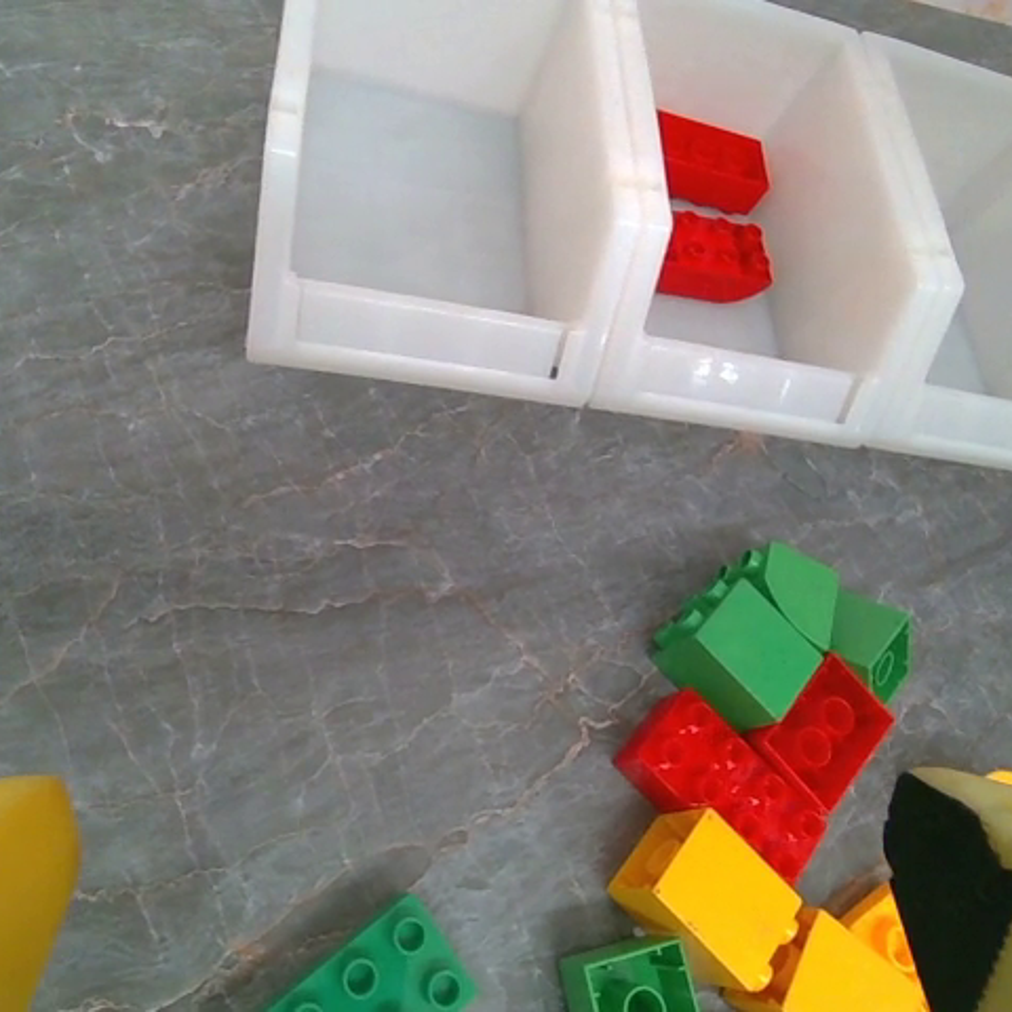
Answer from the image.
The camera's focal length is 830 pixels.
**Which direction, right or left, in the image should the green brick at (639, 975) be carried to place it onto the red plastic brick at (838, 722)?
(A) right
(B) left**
(A)

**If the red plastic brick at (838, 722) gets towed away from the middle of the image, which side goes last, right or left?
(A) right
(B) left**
(B)

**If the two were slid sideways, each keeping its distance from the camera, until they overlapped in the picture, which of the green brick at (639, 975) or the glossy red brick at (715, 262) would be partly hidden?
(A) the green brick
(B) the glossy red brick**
(B)

